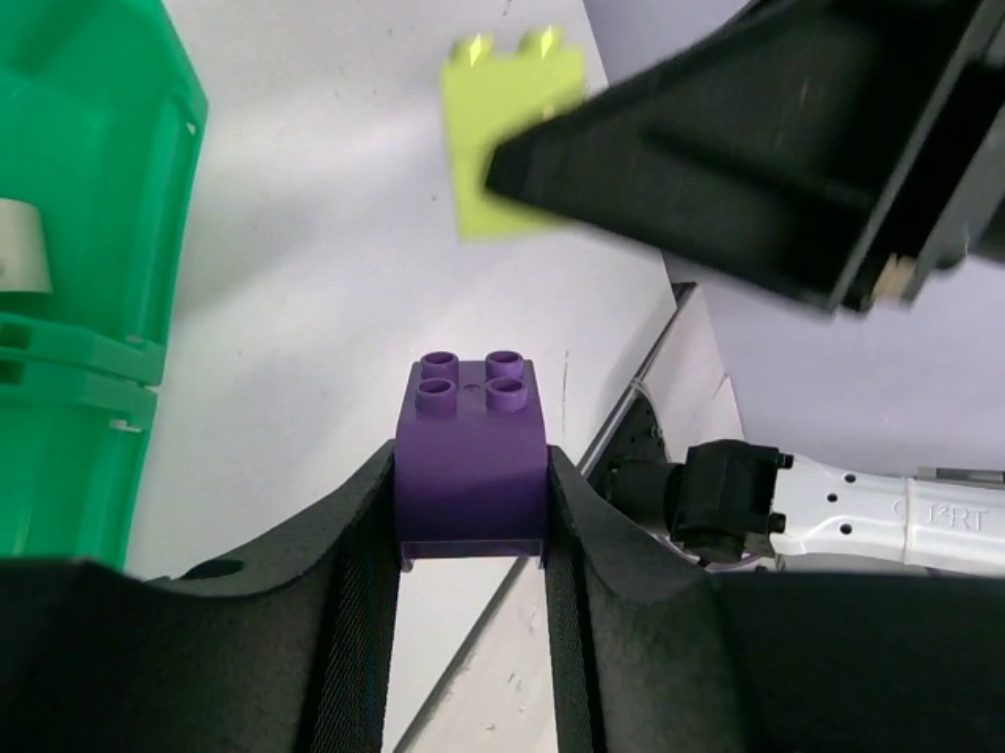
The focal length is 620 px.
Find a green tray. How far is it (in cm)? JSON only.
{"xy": [102, 101], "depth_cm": 23.8}
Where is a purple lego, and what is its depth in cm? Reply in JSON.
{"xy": [468, 447], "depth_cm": 12.8}
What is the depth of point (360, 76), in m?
0.35
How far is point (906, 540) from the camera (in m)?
0.39
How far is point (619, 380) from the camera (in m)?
0.58
